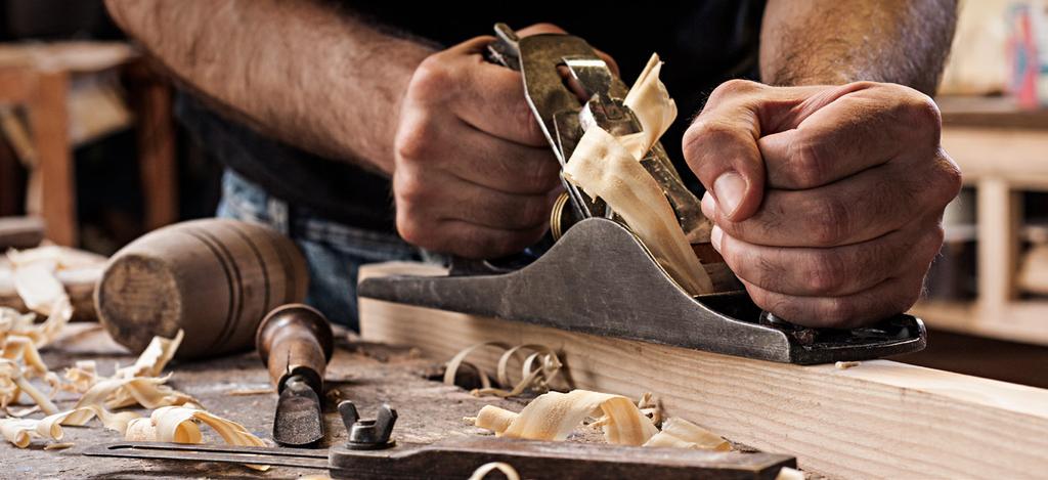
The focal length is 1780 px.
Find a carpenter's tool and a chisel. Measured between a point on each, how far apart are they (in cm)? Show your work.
Carpenter's tool: pixel (613, 255), depth ≈ 97.0 cm
Chisel: pixel (297, 369), depth ≈ 98.9 cm
Difference in the image plane ≈ 18.6 cm
Depth difference = 98.9 - 97.0 = 1.9 cm
Total distance = √(difference in the image plane² + depth difference²) = √(18.6² + 1.9²) = 18.7 cm
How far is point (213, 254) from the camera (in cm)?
116.9
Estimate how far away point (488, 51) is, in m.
1.124
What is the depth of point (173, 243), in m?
1.164
